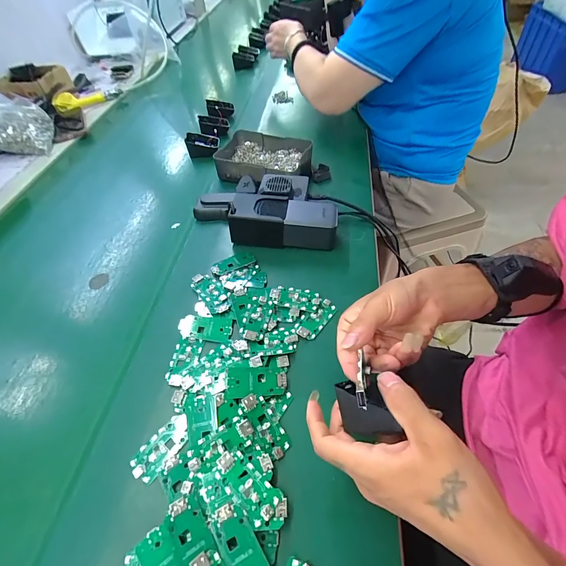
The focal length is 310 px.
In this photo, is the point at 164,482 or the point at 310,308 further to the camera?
the point at 310,308

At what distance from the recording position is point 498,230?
1.496 metres

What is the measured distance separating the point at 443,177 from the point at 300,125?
0.363 meters

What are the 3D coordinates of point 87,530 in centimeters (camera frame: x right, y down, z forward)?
(-17.1, 21.7, 27.3)

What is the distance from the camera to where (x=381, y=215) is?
778 mm

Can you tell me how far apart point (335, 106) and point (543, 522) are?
2.268 feet

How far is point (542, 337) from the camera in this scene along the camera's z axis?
39.9 centimetres

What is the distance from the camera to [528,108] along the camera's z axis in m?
1.211

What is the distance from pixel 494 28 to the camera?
56.7 centimetres

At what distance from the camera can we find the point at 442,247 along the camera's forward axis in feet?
2.876

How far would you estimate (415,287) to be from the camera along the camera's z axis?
304mm

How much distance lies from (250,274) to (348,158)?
1.209 ft

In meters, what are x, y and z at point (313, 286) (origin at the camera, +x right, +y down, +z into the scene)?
(0.041, 0.005, 0.423)

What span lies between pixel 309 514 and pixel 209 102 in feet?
2.722

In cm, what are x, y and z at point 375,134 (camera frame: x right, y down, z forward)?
(21.5, -34.3, 72.1)

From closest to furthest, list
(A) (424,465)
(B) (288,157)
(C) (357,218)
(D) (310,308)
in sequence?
(A) (424,465)
(D) (310,308)
(C) (357,218)
(B) (288,157)

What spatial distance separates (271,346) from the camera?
36.6 centimetres

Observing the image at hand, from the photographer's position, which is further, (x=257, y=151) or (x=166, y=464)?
(x=257, y=151)

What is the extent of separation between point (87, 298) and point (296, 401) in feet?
1.108

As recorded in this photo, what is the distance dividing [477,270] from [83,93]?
44.48 inches

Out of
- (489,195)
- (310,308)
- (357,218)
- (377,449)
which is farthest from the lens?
(489,195)

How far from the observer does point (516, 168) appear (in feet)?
5.553

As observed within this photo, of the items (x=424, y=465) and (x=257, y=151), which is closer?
(x=424, y=465)
